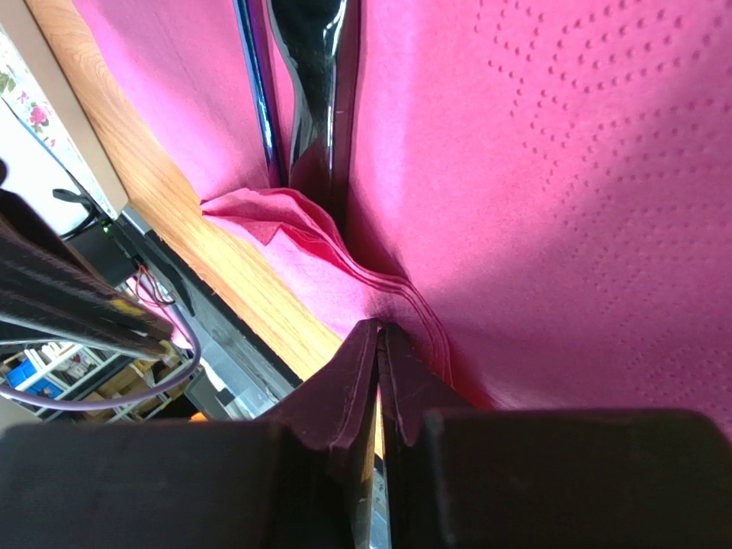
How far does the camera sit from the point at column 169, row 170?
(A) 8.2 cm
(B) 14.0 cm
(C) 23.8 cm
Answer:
(C)
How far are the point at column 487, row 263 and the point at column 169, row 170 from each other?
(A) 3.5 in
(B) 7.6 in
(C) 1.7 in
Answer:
(B)
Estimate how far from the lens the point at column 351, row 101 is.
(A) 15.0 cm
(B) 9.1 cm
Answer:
(B)
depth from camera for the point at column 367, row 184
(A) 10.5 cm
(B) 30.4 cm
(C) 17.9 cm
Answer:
(A)
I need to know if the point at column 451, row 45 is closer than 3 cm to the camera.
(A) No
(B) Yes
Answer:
(A)
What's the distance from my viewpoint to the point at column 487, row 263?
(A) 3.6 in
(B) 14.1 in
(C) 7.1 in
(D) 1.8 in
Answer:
(A)
